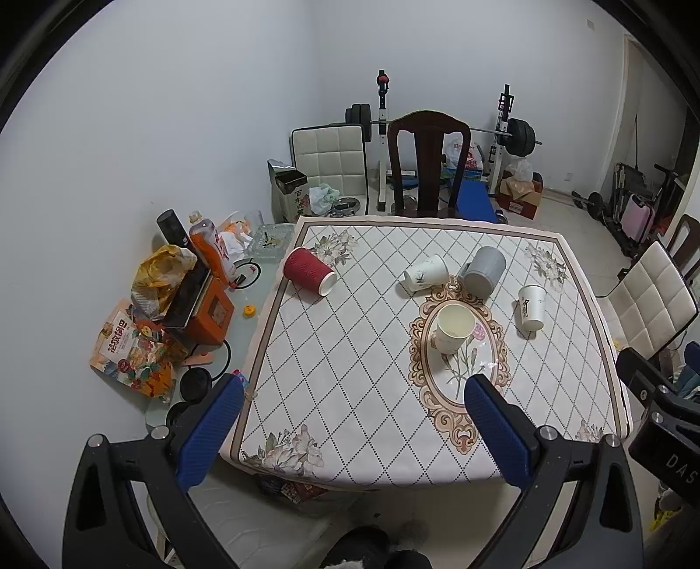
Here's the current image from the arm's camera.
far object pixel 322,522 vs pixel 344,496 ... pixel 344,496
deeper object, pixel 451,316 vs pixel 393,329 ... pixel 393,329
measured depth of pixel 403,416 ... 0.455 m
pixel 319,332 distance to camera ... 0.587 m
pixel 326,306 observed depth ... 0.631 m
